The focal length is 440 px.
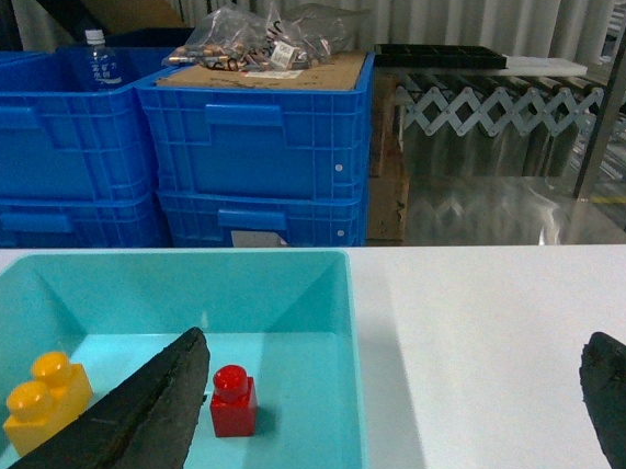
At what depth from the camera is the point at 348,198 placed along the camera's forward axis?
0.647 metres

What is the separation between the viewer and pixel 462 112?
1.501 meters

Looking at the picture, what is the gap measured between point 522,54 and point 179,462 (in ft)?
7.467

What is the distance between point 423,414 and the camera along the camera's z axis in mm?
378

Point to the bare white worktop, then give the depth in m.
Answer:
(490, 329), 0.473 m

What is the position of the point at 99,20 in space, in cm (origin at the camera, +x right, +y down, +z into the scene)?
(-64.5, -64.8, 135.7)

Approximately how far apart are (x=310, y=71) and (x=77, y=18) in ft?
3.221

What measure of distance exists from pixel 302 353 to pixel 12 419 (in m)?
0.238

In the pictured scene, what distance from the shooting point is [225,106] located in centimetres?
59.3

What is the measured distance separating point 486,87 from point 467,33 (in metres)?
0.614

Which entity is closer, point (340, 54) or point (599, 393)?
point (599, 393)

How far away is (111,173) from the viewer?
2.105 feet

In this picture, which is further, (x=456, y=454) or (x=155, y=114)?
(x=155, y=114)

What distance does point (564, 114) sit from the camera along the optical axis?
1.498 m

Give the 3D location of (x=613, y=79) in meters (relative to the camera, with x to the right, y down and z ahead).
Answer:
(0.835, -0.432, 1.183)

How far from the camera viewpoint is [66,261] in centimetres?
43.1

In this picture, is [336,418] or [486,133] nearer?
[336,418]

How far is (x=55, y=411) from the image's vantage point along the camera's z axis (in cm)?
34.3
